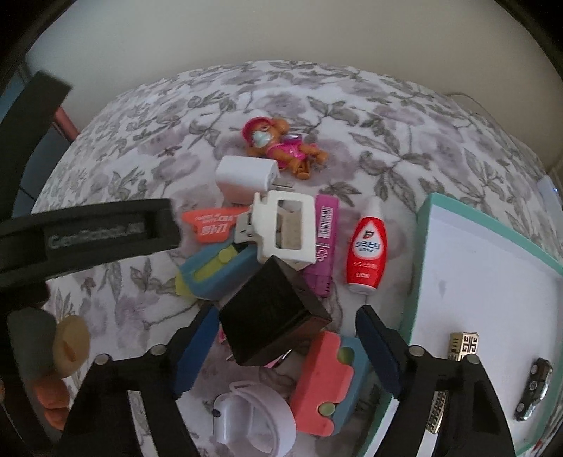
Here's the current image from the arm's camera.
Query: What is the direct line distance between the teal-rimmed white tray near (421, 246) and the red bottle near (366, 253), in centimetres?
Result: Approximately 4.3 centimetres.
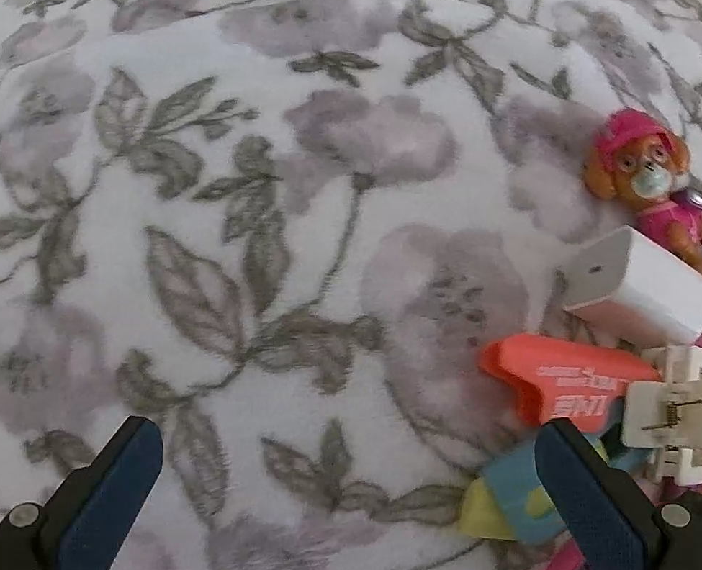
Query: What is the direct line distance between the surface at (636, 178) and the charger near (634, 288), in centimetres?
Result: Approximately 5.6 centimetres.
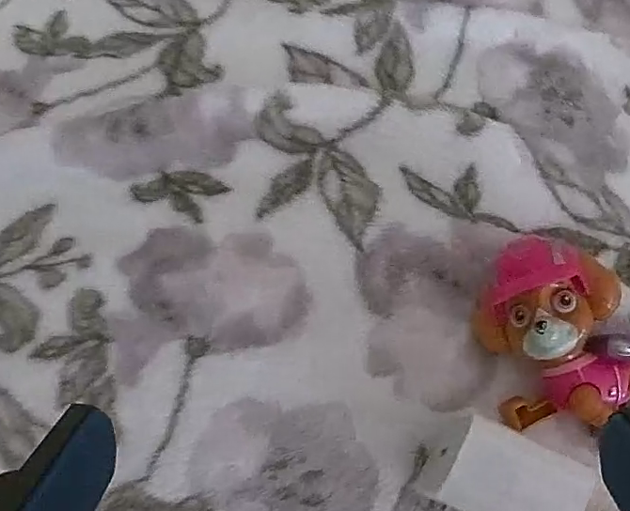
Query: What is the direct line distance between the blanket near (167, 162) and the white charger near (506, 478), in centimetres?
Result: Approximately 16.4 centimetres.
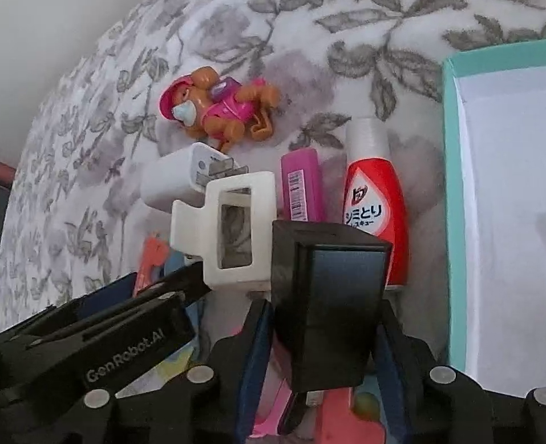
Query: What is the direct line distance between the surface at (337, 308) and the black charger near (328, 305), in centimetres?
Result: Approximately 0.3 centimetres.
